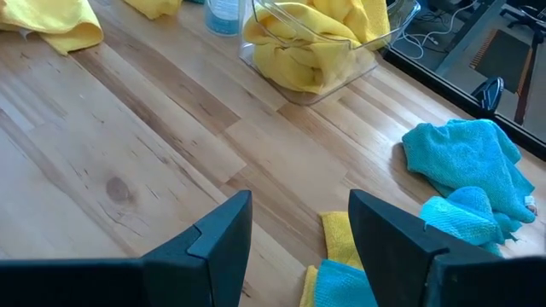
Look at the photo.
> Counting pixel columns from the left edge, does the teal towel at (463, 153) come after the middle column?
yes
> Does the teal towel at (463, 153) come before or after the image centre in a right-to-left scan?
before
